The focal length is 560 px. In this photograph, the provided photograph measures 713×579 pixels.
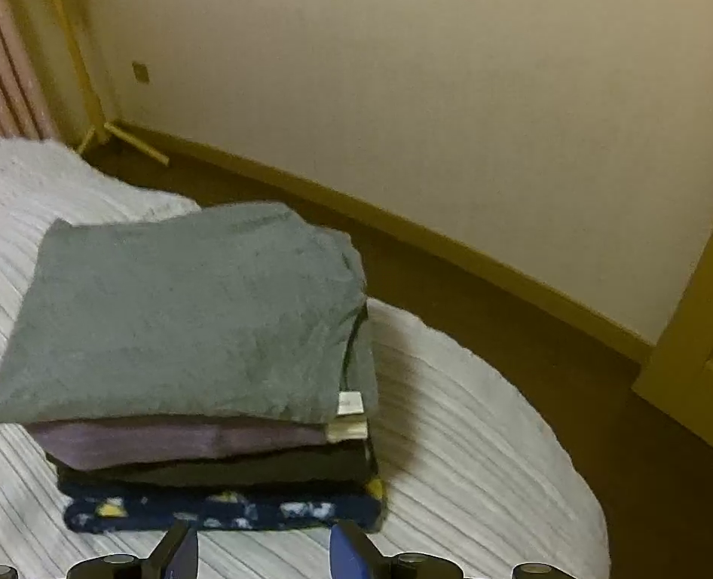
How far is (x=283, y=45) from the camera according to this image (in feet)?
4.989

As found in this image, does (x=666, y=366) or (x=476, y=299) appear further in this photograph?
(x=476, y=299)

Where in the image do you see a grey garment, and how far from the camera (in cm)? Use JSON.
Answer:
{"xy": [191, 314], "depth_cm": 43.9}

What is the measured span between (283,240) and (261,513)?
24.2cm

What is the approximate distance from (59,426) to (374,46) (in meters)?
1.258

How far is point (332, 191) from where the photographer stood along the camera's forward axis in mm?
1782

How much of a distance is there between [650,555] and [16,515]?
119.7cm

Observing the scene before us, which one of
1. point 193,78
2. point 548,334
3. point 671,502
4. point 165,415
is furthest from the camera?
point 193,78

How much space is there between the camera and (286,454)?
0.427 meters

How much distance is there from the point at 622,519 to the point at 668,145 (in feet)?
2.640

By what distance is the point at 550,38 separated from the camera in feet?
3.552

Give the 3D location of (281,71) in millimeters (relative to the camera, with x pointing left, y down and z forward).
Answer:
(199, -661, 1592)

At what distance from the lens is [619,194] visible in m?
1.198

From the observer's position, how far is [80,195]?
83.9 cm

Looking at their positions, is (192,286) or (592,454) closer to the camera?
(192,286)

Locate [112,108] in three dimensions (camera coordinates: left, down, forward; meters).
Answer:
(0.981, -0.803, 2.136)

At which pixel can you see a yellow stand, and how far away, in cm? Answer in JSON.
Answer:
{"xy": [101, 126], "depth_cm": 197.8}

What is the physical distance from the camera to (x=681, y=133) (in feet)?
3.322

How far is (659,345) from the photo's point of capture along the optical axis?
119.4cm
